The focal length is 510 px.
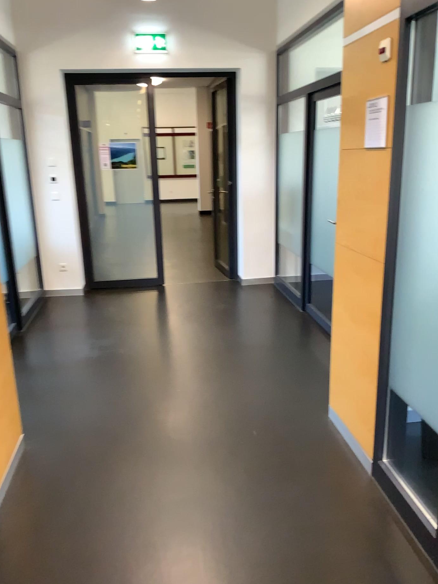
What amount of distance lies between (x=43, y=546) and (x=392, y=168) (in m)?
2.15

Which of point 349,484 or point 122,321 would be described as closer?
point 349,484

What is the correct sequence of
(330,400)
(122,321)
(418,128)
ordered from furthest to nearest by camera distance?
(122,321), (330,400), (418,128)

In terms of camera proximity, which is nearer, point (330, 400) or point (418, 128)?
point (418, 128)

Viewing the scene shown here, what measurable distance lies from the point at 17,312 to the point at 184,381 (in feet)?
4.14

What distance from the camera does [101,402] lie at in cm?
333

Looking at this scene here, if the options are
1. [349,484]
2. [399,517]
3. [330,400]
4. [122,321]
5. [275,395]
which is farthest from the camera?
[122,321]

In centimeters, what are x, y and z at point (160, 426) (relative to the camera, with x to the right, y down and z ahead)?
(-35, 80, 303)

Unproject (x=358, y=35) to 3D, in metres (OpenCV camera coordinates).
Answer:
(0.59, -1.08, 2.14)

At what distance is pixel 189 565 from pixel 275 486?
2.04 ft

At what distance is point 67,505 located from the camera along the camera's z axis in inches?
93.4

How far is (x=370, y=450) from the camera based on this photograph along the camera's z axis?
101 inches

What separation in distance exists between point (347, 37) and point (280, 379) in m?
2.26

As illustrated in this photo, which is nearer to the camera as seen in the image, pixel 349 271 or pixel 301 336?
pixel 349 271

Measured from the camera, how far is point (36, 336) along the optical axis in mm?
4542

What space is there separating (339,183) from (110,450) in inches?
72.9

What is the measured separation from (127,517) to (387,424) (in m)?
1.56

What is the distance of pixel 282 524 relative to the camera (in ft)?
7.31

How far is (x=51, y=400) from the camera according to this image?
11.1 ft

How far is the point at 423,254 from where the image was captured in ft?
6.84

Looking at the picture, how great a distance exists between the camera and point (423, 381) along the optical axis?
2.18m

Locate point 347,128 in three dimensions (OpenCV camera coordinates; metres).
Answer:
(0.58, -0.74, 2.29)

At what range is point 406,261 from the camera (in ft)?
7.21
